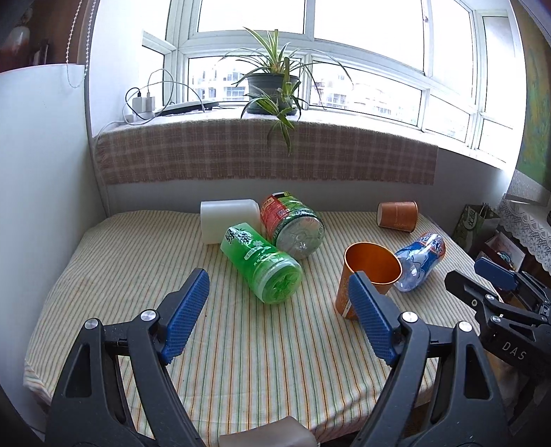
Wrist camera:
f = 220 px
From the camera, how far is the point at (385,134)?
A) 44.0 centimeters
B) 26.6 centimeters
A
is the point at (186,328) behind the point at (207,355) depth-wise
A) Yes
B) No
B
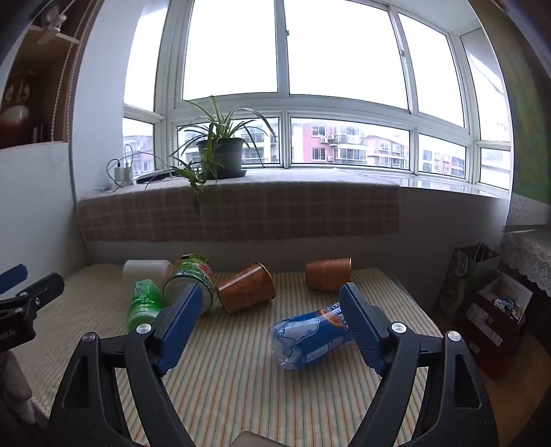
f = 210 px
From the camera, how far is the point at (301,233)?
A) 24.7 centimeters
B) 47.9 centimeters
B
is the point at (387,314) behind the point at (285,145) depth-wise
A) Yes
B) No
B
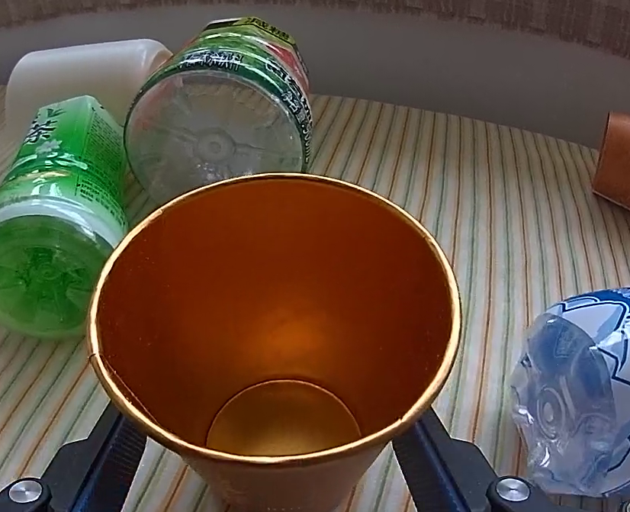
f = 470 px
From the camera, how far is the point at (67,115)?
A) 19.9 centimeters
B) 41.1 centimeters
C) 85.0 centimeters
A
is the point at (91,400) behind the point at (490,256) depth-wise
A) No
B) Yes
A
